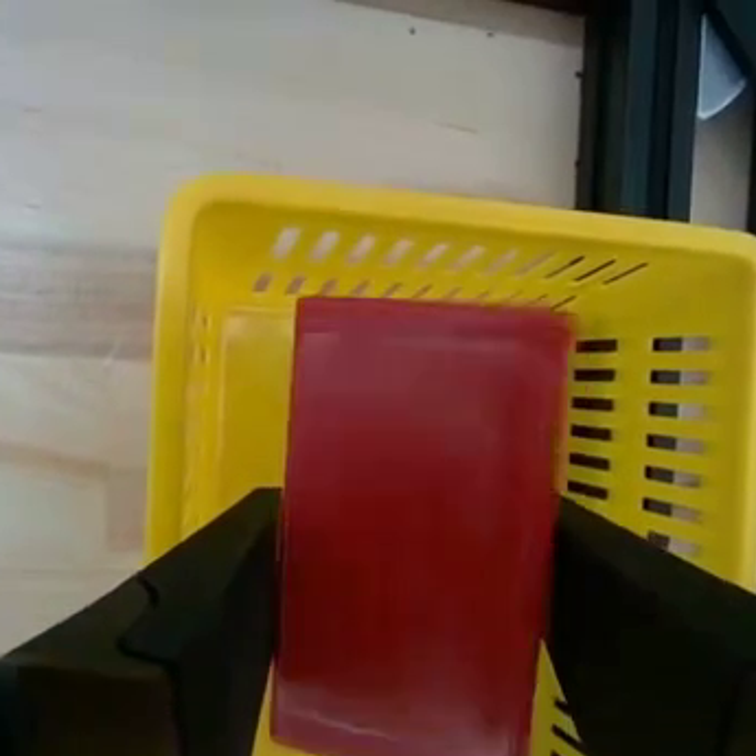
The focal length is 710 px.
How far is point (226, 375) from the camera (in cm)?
16.5
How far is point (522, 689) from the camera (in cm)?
9.0
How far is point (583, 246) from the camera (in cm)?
12.9
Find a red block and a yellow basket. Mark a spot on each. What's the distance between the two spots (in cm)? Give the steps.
Red block: pixel (419, 500), depth ≈ 8.9 cm
Yellow basket: pixel (662, 285), depth ≈ 14.6 cm
Gap across the image ≈ 6.7 cm
Depth gap = 14.6 - 8.9 = 5.7 cm
Total distance = sqrt(gap across the image^2 + depth gap^2) = sqrt(6.7^2 + 5.7^2) = 8.8 cm
